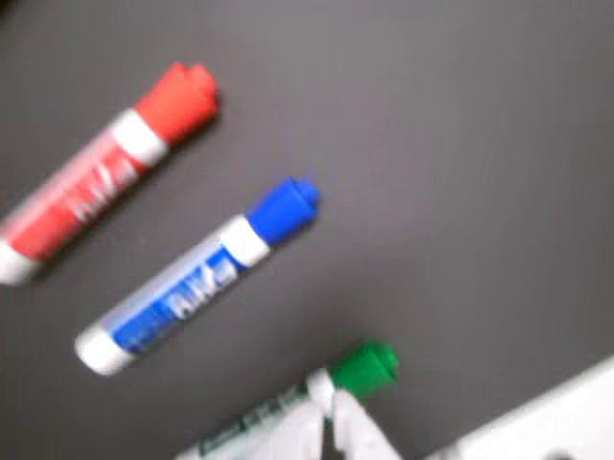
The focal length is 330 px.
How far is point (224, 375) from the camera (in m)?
0.17
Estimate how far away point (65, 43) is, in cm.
13.8
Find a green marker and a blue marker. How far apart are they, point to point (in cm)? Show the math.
Green marker: at (361, 373), depth ≈ 14.3 cm
Blue marker: at (196, 278), depth ≈ 13.9 cm
Gap across the image ≈ 8.1 cm
Depth gap = 14.3 - 13.9 = 0.4 cm
Distance = √(gap across the image² + depth gap²) = √(8.1² + 0.4²) = 8.1 cm
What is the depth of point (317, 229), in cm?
14.8
